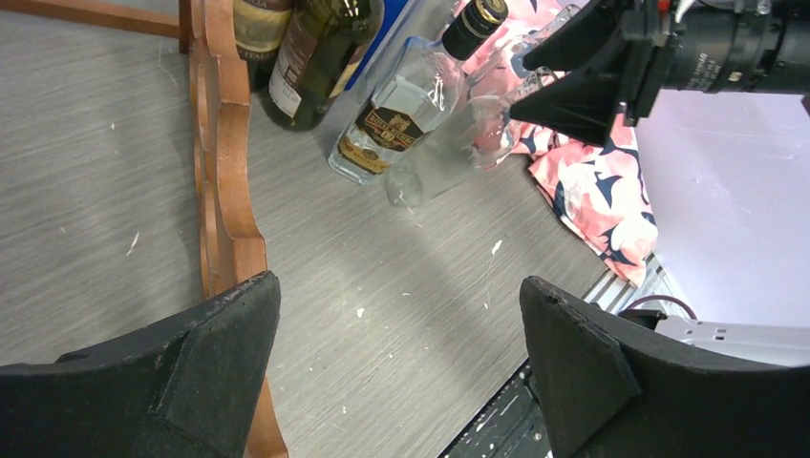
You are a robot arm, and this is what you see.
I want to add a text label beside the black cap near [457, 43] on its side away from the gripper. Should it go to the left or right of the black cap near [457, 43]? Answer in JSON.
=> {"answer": "right"}
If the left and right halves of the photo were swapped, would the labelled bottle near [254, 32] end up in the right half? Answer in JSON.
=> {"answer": "yes"}
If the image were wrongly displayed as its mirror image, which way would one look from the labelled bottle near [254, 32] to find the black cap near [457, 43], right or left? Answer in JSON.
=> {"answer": "left"}
